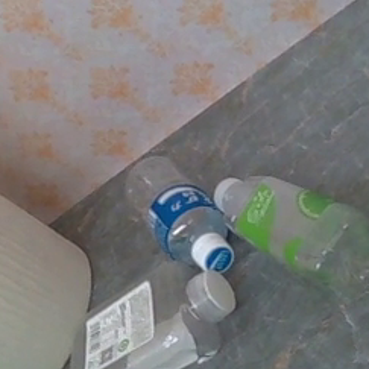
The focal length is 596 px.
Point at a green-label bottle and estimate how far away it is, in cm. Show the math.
Position in the image: (298, 227)
Endpoints: (282, 261), (314, 193)
Size in the image = sqrt((314 - 282)**2 + (261 - 193)**2) = 75 px
Real size ~ 5.4 cm
Depth = focal length * real size / size in the image = 596 * 5.4 / 75 = 42.9 cm
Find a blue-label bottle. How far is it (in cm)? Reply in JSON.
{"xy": [175, 211], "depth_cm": 52.4}
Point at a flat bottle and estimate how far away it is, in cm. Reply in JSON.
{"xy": [148, 342], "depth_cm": 48.1}
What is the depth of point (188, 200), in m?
0.528
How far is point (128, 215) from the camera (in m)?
0.704
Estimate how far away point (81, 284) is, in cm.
67.0
